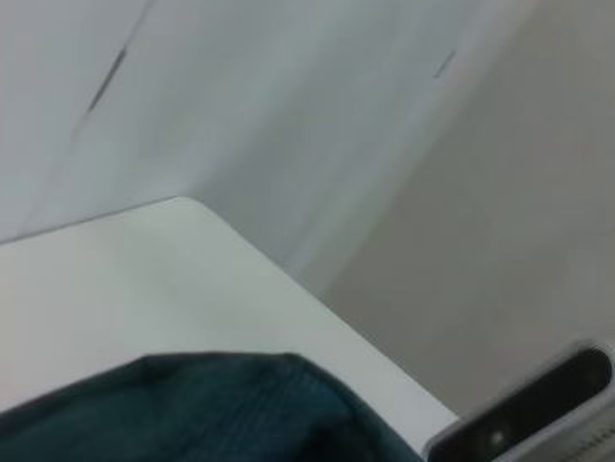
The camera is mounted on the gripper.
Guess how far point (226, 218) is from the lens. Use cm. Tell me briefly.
Approximately 99.4 centimeters.
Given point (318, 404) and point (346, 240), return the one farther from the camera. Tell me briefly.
Point (346, 240) sits farther back.
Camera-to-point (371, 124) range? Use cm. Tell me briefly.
Approximately 120.9 centimeters.
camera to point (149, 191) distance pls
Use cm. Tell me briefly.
Maybe 77.1 centimeters.
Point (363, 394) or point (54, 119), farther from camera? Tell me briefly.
My answer is point (363, 394).
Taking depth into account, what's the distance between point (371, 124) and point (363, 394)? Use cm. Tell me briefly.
Roughly 51.9 centimeters in a straight line.
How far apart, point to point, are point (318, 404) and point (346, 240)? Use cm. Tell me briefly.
Straight line: 134.1 centimeters.
